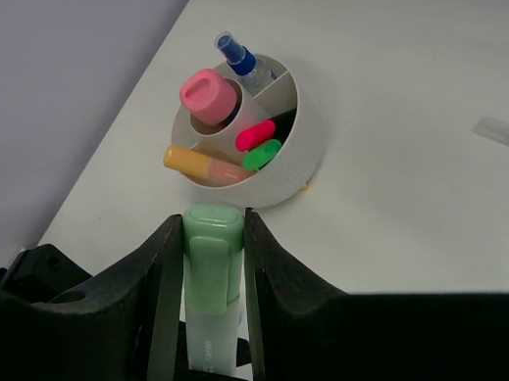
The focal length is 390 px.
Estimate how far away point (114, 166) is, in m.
0.601
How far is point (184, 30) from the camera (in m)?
0.624
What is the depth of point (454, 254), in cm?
31.9
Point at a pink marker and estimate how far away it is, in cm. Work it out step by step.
Pixel: (208, 96)
Endpoints: (189, 79), (233, 118)
Size in pixels = sqrt((233 - 189)**2 + (118 - 79)**2) = 59 px
Actual size ~ 5.3 cm
Depth = focal length * actual size / size in pixels = 390 * 5.3 / 59 = 35.0 cm
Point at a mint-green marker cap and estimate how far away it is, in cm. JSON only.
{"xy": [212, 226], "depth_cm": 13.8}
